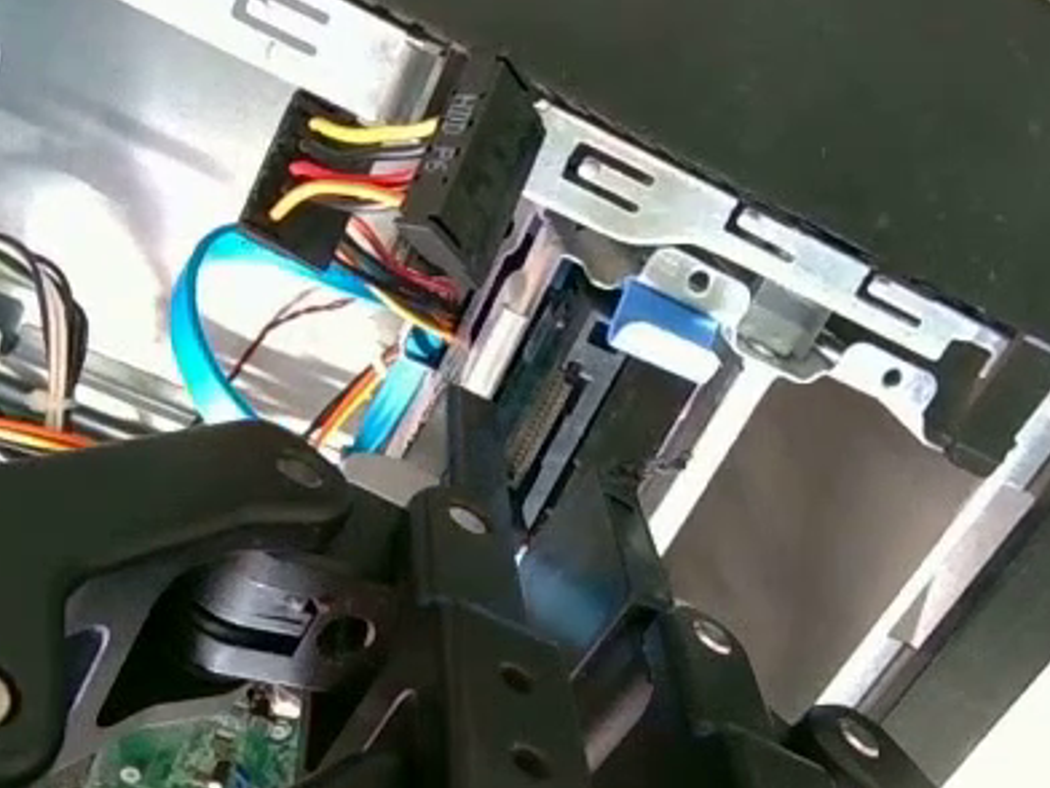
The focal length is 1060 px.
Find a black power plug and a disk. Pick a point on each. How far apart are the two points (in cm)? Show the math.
Black power plug: at (456, 159), depth: about 12.5 cm
Disk: at (550, 381), depth: about 17.7 cm
Offset across the image: about 2.4 cm
Depth offset = 17.7 - 12.5 = 5.2 cm
Straight-line distance = sqrt(offset across the image^2 + depth offset^2) = sqrt(2.4^2 + 5.2^2) = 5.7 cm
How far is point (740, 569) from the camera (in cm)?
28.7
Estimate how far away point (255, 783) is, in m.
0.375
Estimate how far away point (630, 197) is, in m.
0.144
